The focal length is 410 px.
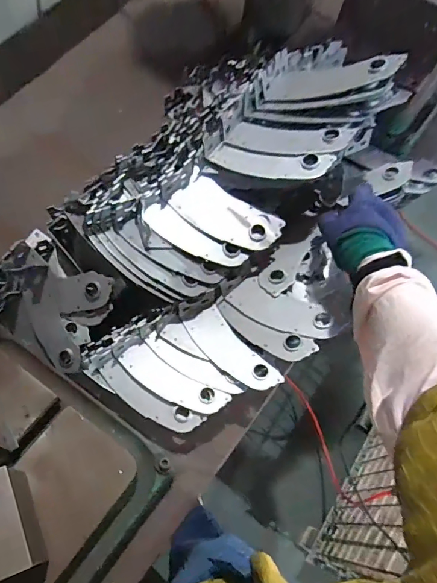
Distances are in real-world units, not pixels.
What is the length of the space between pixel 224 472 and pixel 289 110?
97.2 cm

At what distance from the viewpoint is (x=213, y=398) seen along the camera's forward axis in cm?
58.9

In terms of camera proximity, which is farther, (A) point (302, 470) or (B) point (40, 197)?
(A) point (302, 470)

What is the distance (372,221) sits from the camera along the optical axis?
592mm

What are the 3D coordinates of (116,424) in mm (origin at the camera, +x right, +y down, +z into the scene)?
(-151, 196, 569)

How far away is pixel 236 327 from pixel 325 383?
3.103 feet

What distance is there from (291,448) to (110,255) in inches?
38.76

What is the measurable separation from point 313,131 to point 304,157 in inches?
2.04

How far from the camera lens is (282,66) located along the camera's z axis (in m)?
0.731

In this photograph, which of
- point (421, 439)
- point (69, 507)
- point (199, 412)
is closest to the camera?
point (421, 439)

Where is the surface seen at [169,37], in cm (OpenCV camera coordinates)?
(-12.7, -58.7, 111.1)

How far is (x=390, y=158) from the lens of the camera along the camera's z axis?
0.873m

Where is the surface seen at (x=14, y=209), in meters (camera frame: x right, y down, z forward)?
(-0.404, -0.154, 0.815)

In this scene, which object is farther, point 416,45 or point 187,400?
point 416,45

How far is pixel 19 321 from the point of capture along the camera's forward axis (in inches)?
24.94

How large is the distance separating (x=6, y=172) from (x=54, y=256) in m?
0.261

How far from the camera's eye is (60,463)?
50.1 centimetres

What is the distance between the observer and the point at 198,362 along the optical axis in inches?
24.22

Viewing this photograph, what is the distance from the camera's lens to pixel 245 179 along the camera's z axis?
667 mm

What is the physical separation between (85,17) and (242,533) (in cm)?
167.5

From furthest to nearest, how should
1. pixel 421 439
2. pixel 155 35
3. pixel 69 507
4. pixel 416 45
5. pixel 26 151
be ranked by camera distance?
pixel 155 35 → pixel 416 45 → pixel 26 151 → pixel 69 507 → pixel 421 439

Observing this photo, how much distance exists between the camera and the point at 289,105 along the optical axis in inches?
27.85

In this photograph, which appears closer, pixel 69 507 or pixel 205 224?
pixel 69 507
